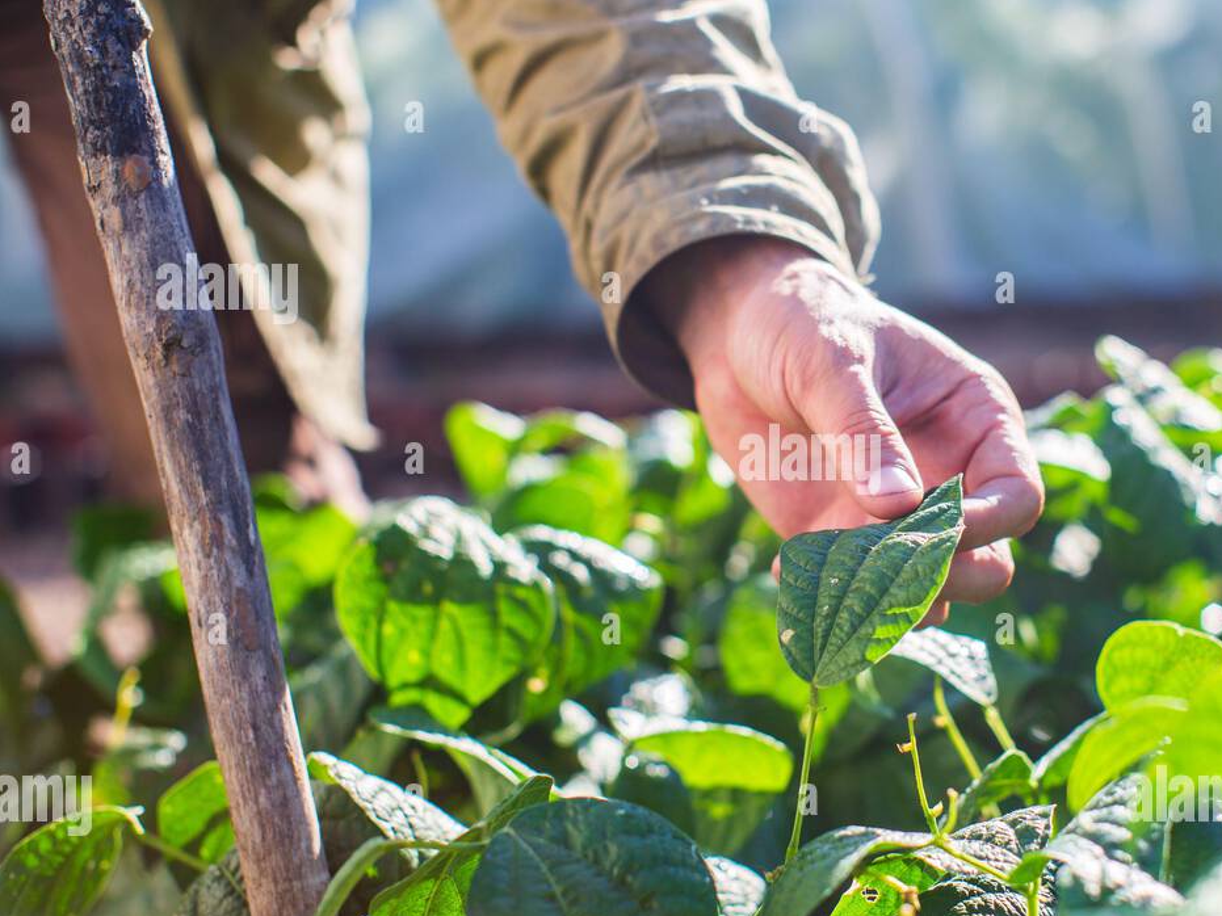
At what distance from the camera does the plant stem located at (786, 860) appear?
About 590 millimeters from the camera.

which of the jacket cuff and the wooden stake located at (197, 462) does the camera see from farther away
It would be the jacket cuff.

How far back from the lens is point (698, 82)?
Close to 781 millimeters.

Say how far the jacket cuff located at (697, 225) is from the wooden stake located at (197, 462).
Approximately 224 millimeters.

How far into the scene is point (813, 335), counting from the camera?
Maybe 690 millimeters.

